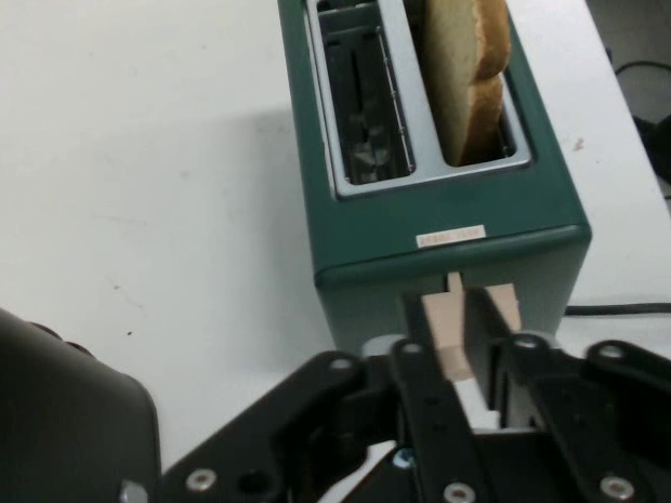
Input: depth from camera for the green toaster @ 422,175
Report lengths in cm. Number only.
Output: 30.4
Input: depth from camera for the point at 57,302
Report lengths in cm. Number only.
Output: 48.5
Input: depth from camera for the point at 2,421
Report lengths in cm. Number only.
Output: 27.0
